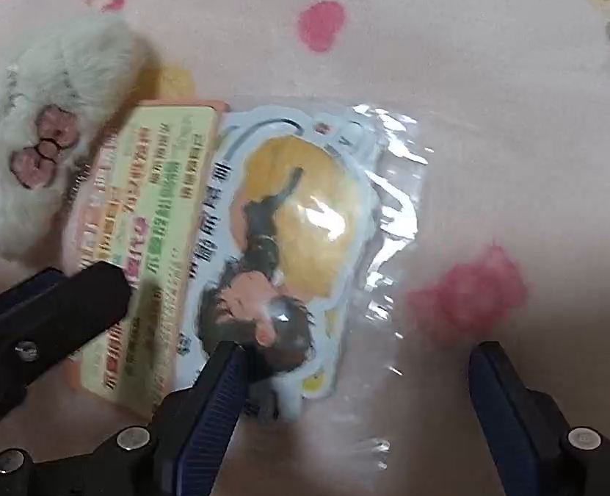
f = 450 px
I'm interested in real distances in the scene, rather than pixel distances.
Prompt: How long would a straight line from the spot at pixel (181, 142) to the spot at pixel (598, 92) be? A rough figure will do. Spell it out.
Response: Five inches.

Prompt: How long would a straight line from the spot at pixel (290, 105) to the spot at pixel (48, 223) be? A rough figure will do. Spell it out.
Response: Four inches.

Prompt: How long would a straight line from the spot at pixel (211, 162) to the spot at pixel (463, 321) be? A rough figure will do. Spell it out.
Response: Four inches.

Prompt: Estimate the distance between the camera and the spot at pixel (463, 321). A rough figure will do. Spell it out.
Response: Four inches.

